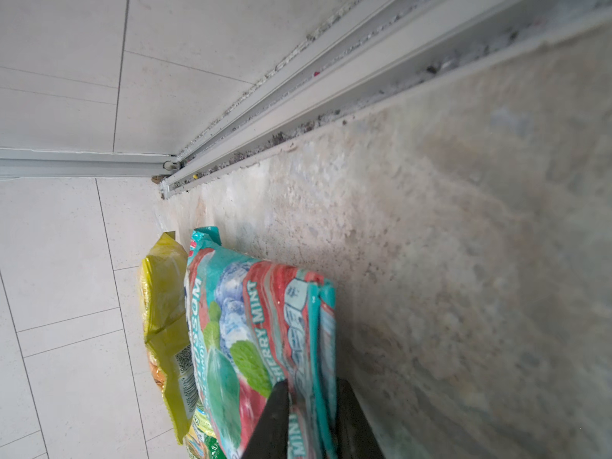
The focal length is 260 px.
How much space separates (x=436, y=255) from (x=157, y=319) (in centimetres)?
19.0

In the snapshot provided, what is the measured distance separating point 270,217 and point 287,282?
0.050 metres

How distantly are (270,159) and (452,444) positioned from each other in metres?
0.120

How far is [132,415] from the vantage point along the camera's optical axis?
1.478ft

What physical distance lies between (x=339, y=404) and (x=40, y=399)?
21.44 inches

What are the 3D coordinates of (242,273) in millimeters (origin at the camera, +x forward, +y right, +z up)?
(115, -28, -19)

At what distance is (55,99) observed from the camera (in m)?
0.225

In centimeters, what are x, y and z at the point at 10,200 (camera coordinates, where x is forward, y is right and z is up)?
(36.6, -40.4, 3.8)

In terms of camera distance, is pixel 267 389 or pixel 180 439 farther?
pixel 180 439

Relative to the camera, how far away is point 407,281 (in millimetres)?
75

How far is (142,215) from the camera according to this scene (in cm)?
45.5

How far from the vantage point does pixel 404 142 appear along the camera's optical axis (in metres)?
0.072

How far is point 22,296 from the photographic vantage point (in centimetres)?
37.1

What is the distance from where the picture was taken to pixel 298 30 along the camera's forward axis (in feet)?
0.520

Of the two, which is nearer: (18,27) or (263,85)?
(18,27)

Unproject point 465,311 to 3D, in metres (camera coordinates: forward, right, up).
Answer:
(0.063, 0.040, -0.019)

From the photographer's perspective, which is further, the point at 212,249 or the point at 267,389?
the point at 212,249

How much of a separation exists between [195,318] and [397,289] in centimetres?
11.4

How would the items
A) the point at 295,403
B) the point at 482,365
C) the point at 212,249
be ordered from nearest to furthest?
the point at 482,365 < the point at 295,403 < the point at 212,249

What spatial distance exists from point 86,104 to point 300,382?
0.289m

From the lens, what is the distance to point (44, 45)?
15.8 centimetres

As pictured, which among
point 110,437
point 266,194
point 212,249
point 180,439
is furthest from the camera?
point 110,437

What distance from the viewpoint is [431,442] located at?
7.3cm
